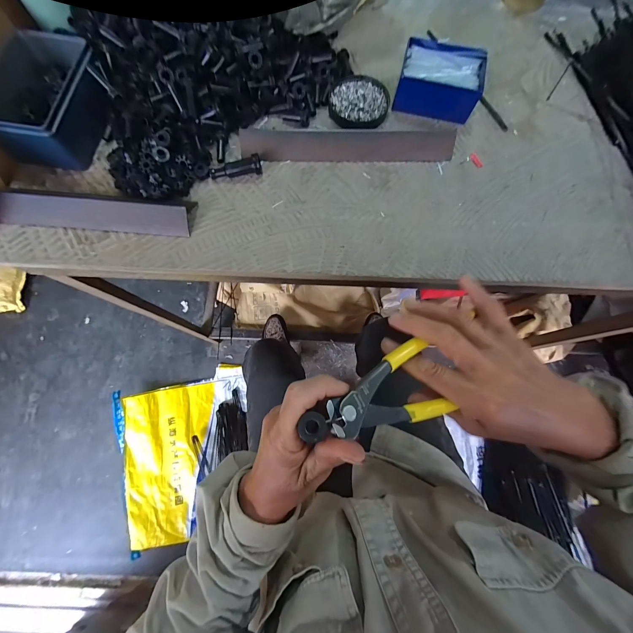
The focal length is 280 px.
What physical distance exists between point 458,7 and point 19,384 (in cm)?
174.5

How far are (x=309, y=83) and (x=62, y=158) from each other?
342 millimetres

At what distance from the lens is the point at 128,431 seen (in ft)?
3.284

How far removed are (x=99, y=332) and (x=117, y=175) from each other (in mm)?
1042

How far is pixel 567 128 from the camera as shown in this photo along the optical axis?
0.408m

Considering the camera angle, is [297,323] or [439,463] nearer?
[439,463]

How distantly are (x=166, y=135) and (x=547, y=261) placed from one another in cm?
49.2

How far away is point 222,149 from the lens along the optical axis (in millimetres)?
374

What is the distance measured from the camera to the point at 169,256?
1.113 ft

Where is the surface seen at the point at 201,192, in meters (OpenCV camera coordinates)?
(-0.150, -0.162, 0.364)

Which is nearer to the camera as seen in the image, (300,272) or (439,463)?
(300,272)

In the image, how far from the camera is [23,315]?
3.795ft

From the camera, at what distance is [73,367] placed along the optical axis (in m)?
1.107

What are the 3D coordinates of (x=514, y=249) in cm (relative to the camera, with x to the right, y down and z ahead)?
(25.0, -8.5, 35.2)

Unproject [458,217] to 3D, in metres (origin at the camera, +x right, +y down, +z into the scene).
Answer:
(0.186, -0.129, 0.364)

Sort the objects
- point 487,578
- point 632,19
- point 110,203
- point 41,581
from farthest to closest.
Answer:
point 41,581, point 632,19, point 110,203, point 487,578

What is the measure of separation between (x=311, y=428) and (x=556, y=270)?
1.198 feet

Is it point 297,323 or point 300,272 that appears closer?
point 300,272

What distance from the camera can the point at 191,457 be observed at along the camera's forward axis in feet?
3.330

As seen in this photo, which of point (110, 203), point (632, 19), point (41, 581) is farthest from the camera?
point (41, 581)

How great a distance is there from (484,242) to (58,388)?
150.1 centimetres

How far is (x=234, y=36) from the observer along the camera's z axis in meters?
0.355

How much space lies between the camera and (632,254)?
1.162ft
